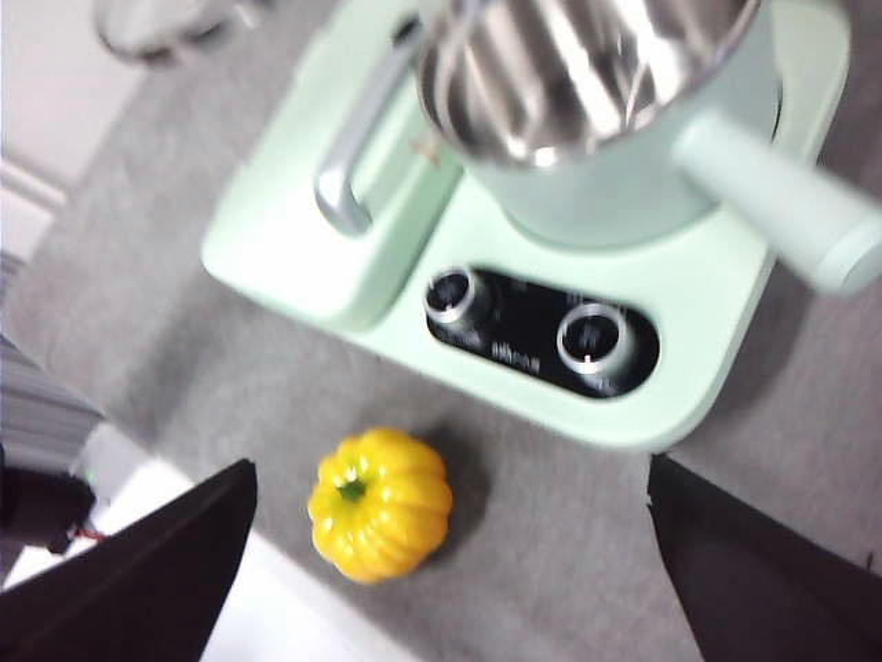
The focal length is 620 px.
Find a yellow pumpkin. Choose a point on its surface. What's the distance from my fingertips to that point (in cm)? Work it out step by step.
Where the fingertips would meet: at (457, 478), depth ≈ 12.3 cm
Yellow pumpkin: at (381, 502), depth ≈ 32.9 cm
Ahead = object depth - fingertip depth = 32.9 - 12.3 = 20.6 cm
Right of the fingertips ≈ -3.9 cm
Down from the fingertips ≈ 6.2 cm
Distance = sqrt(ahead^2 + right^2 + down^2) = sqrt(20.6^2 + (-3.9)^2 + 6.2^2) = 21.9 cm
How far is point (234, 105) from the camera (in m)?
0.66
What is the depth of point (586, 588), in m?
0.31
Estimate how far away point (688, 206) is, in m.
0.28
